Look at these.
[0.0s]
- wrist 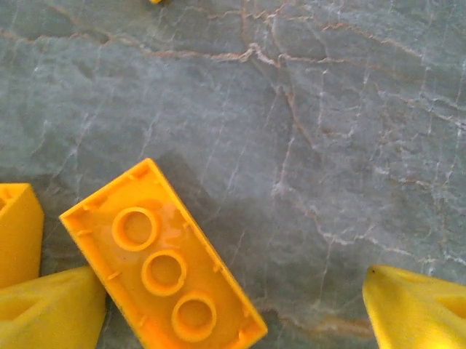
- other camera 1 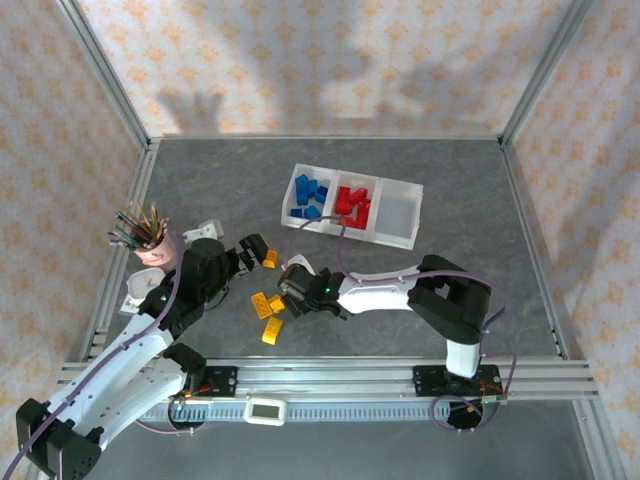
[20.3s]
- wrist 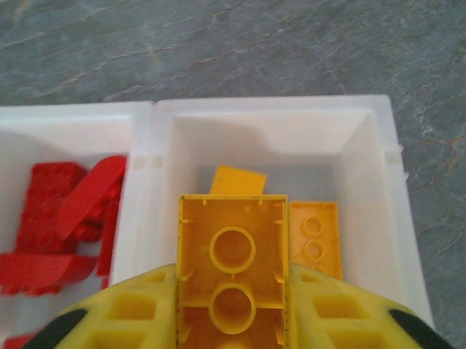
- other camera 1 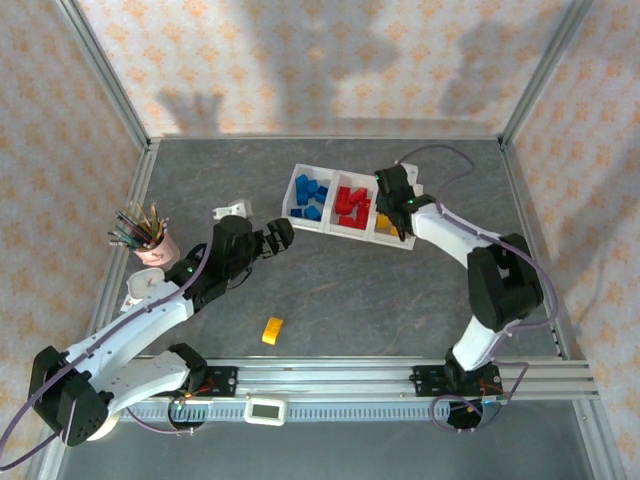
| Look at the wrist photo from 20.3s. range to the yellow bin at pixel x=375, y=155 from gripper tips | 9.1 centimetres |
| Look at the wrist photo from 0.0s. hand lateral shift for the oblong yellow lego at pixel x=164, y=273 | 2.2 centimetres left |
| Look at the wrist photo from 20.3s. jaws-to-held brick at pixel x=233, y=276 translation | 0.1 centimetres left, 0.9 centimetres up, 0.8 centimetres back |
